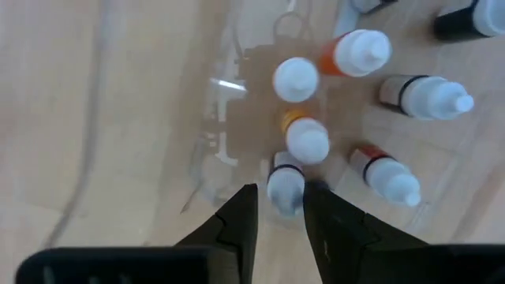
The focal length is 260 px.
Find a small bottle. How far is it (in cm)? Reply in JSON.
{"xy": [388, 177], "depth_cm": 11.0}
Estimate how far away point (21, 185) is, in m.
0.159
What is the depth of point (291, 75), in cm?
9.6
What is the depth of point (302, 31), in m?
0.127
